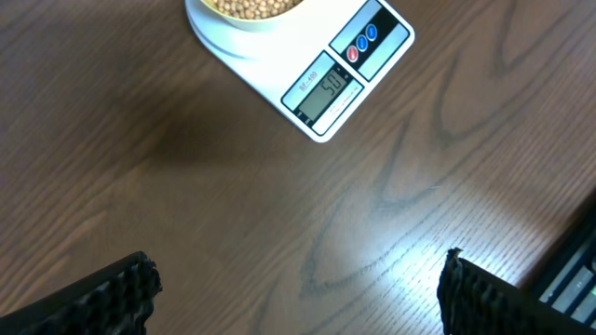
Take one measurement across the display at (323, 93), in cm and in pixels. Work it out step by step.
Physical span ≈ 5.2 cm
Opposite edges: (305, 114), (340, 75)
Apparent span = √((340 − 305)² + (114 − 75)²) = 52 px
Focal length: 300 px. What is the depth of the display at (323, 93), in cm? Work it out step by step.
Depth = focal length × physical span / apparent span = 300 × 5.2 / 52 = 30.0 cm
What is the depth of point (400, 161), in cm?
31.3
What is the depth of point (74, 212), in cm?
31.2
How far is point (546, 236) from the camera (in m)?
0.309
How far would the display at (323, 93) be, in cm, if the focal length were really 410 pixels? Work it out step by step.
Depth = focal length × physical span / apparent span = 410 × 5.2 / 52 = 41.0 cm
